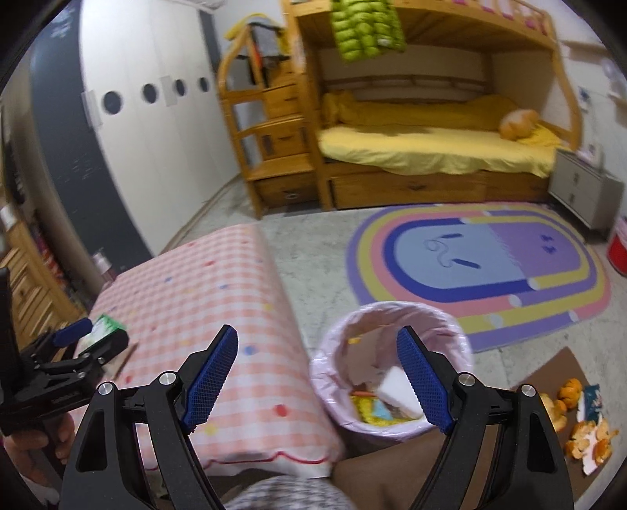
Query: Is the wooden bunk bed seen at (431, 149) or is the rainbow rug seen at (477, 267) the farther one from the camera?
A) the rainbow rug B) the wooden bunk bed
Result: B)
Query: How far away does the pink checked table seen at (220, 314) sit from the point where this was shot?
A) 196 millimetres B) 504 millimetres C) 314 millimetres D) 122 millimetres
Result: C)
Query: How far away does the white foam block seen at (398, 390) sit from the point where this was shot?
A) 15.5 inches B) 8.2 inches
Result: A)
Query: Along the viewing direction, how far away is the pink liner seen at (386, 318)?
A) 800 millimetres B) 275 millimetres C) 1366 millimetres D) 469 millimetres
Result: D)
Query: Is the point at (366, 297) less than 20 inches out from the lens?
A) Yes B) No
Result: B)
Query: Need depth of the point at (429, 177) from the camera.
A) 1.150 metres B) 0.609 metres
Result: A)
